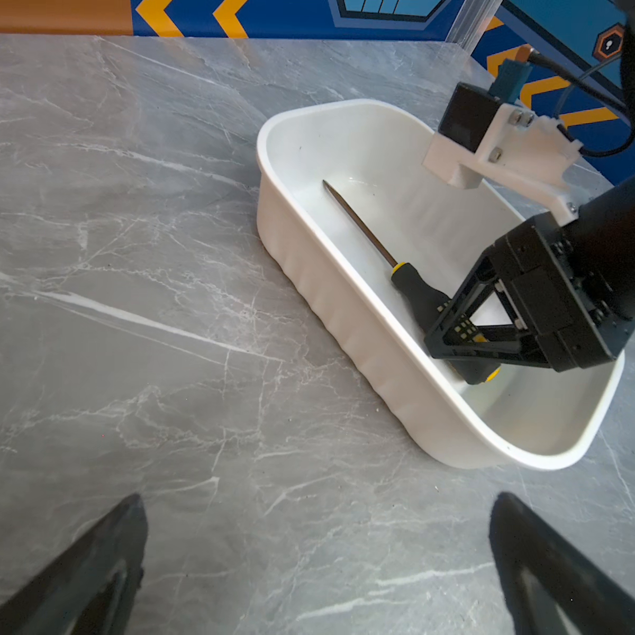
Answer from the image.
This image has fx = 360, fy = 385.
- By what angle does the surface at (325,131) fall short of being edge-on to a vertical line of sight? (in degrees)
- 5 degrees
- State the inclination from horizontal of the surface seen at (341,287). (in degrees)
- 82 degrees
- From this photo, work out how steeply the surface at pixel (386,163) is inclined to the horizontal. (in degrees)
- 85 degrees
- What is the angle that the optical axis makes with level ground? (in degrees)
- 54 degrees
